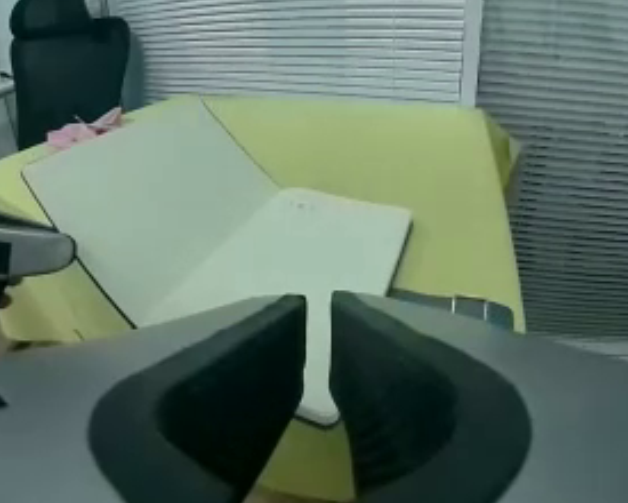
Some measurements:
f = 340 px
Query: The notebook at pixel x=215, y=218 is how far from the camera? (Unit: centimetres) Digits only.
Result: 30.0
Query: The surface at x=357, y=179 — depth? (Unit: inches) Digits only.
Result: 15.7
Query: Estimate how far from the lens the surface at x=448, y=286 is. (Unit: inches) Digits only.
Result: 10.1
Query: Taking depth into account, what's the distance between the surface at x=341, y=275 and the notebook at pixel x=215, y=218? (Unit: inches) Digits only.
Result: 4.8
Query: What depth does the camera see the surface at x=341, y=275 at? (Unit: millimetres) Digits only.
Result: 261
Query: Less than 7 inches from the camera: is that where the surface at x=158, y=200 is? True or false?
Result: false
